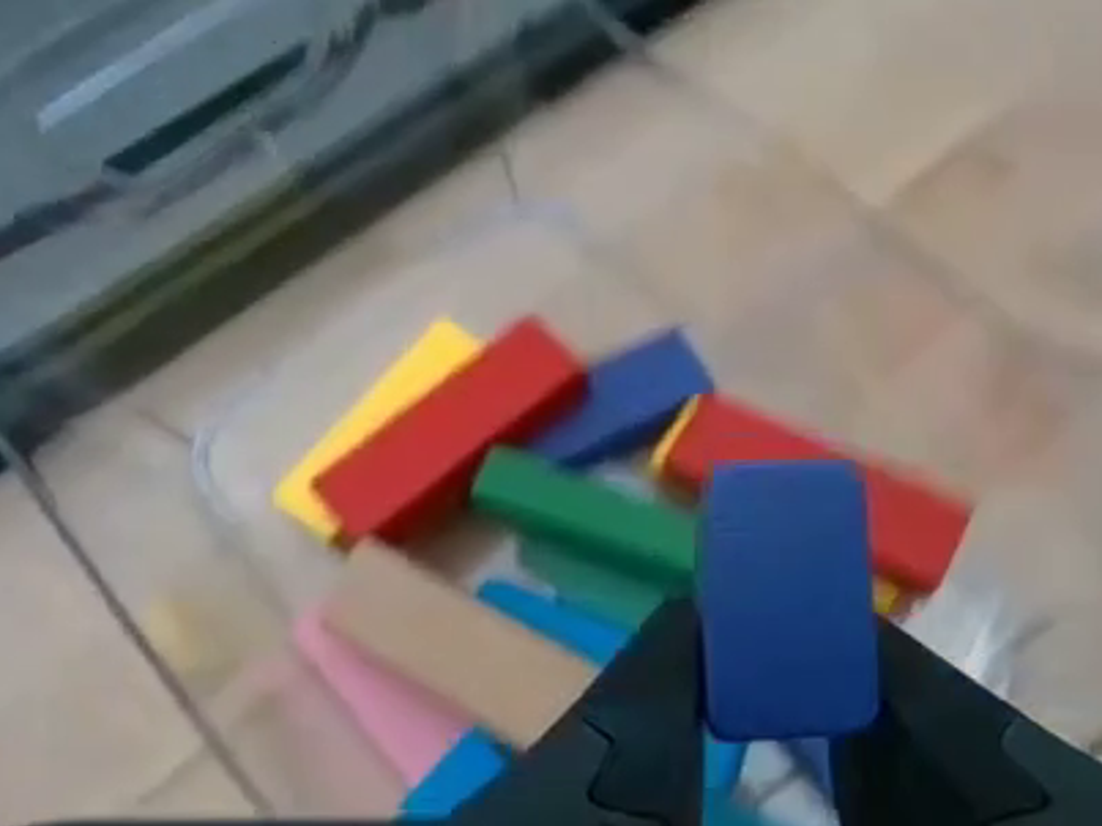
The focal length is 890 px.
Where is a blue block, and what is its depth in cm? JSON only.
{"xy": [786, 592], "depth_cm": 7.7}
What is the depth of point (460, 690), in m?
0.20
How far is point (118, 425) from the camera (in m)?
0.27
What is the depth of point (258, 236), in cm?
28.2
